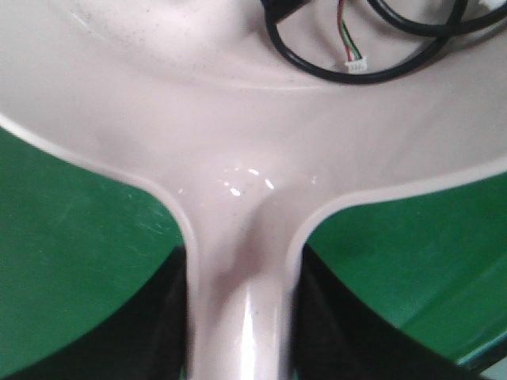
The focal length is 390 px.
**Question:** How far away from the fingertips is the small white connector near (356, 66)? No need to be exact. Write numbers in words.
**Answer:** eight centimetres

